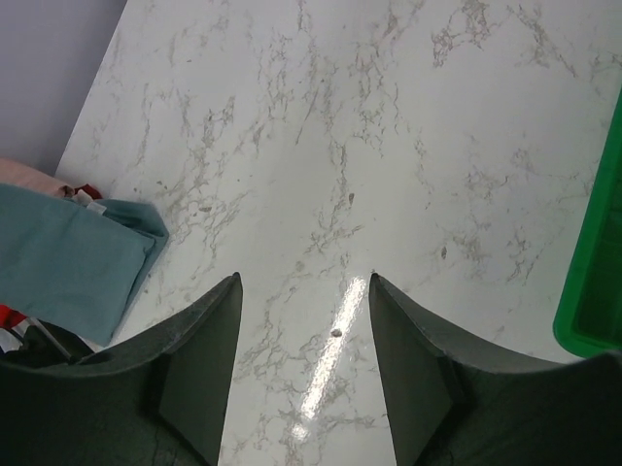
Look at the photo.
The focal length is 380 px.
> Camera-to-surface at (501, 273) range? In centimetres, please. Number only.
37.2
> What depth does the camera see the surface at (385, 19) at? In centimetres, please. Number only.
49.8
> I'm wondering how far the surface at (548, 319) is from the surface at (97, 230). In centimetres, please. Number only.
61.5
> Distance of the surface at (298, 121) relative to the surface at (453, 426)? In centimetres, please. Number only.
50.4
